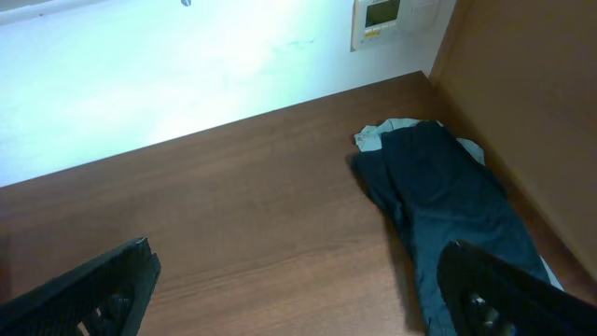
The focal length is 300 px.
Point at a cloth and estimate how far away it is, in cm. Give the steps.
Pixel: (436, 190)
Edge pixels: (402, 241), (505, 194)
Size in pixels = √((505 − 402)² + (241 − 194)²) = 113 px
True size ≈ 22.5 cm
Depth = focal length × true size / size in pixels = 300 × 22.5 / 113 = 59.7 cm
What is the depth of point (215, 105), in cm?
77.1
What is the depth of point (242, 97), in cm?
77.9
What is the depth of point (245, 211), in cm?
68.0
